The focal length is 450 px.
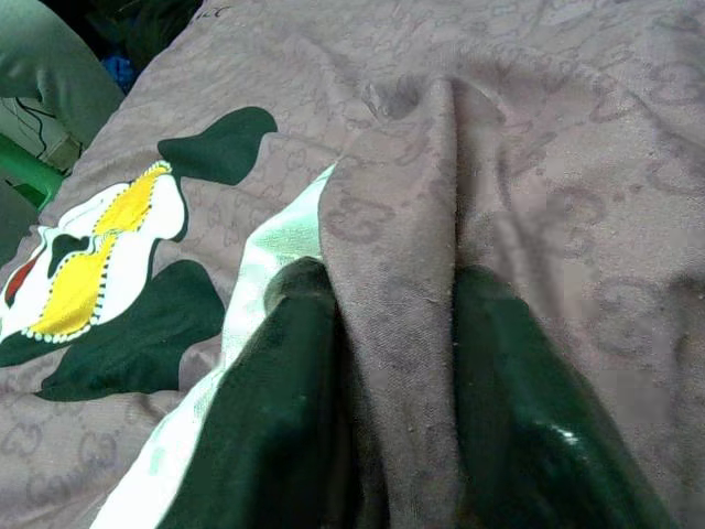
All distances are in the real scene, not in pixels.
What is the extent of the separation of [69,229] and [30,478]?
0.676 ft

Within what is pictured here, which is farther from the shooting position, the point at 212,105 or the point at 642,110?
the point at 212,105

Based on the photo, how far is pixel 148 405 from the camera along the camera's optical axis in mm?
174

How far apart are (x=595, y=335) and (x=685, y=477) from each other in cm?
2.7

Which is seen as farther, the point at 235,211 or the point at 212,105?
the point at 212,105

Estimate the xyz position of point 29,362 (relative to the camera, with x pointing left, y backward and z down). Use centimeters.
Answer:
(16.5, -23.0, 5.1)

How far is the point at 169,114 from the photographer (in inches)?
15.60

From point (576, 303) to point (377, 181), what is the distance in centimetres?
5.1

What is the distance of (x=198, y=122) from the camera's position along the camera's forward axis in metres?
0.353

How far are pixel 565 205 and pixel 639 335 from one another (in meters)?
0.037

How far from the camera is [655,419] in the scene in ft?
0.259

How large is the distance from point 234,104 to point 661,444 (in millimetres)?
340

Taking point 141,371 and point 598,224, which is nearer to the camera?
point 598,224

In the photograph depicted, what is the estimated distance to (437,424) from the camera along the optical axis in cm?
7.2

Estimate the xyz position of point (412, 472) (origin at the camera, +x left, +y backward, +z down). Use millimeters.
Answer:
(-10, -71, 33)

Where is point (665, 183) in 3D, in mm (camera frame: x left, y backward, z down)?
(-68, -97, -17)

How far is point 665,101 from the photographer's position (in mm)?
108

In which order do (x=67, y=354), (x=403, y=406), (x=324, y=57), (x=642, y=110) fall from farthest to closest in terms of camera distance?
(x=324, y=57) > (x=67, y=354) > (x=642, y=110) > (x=403, y=406)

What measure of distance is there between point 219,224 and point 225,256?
0.088 feet

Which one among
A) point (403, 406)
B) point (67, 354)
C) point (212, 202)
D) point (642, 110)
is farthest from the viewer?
point (212, 202)

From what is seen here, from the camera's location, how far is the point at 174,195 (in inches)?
10.84

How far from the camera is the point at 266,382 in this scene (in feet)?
0.201

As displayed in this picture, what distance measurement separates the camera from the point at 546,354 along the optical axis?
2.46 inches
